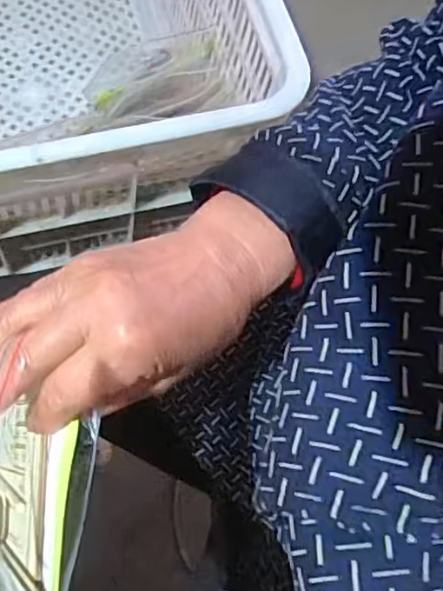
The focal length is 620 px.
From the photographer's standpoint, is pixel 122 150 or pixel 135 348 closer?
pixel 135 348

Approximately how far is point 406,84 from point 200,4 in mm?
402

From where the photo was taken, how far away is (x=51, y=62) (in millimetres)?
810

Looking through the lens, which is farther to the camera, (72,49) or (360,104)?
(72,49)

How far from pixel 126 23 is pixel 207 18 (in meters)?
0.250

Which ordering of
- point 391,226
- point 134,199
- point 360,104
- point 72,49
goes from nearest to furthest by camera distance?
point 391,226
point 360,104
point 134,199
point 72,49

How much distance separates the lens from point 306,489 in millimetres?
203

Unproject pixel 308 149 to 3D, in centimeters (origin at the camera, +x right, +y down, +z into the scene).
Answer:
(4.0, -7.2, 31.0)

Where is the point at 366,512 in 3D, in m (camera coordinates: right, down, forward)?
(0.039, 0.061, 0.189)

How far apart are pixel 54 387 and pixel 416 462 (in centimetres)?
14.1

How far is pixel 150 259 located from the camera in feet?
0.918

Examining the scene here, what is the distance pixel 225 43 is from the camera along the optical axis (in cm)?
61.4

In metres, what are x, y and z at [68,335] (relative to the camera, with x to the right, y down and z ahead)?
(-0.066, 0.016, 0.254)

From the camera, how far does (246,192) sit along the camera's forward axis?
298mm

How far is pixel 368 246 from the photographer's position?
0.224 meters

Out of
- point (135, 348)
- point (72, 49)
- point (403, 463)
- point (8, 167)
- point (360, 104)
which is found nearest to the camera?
point (403, 463)

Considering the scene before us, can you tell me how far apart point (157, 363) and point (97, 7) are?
0.761m

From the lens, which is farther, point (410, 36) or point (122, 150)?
point (122, 150)

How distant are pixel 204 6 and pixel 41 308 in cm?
50.3

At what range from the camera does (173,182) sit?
0.546 meters

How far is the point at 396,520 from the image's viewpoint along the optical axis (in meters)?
0.184

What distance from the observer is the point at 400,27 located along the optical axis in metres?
0.363

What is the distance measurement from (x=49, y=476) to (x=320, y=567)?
5.43 inches
